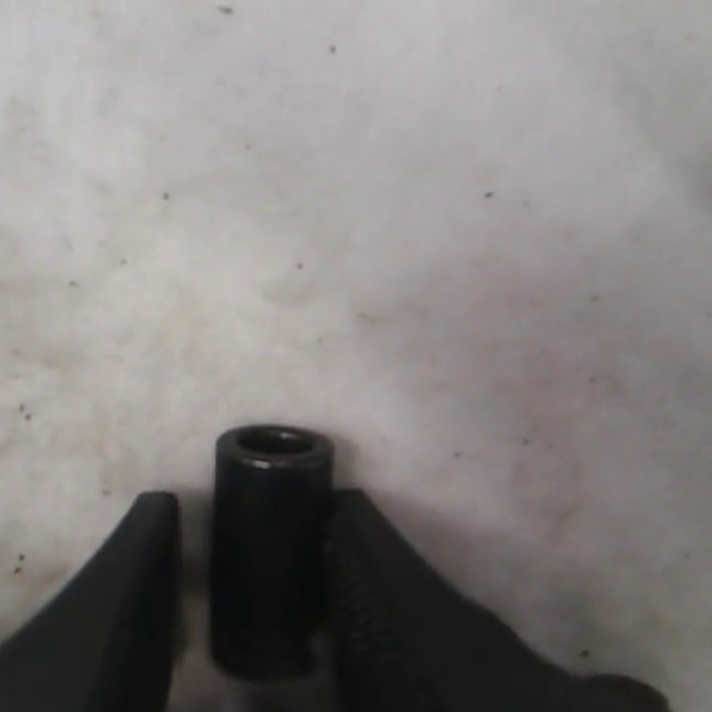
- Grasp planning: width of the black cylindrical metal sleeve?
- 16 millimeters
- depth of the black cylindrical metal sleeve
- 107 millimeters
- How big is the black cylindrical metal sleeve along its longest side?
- 36 millimeters
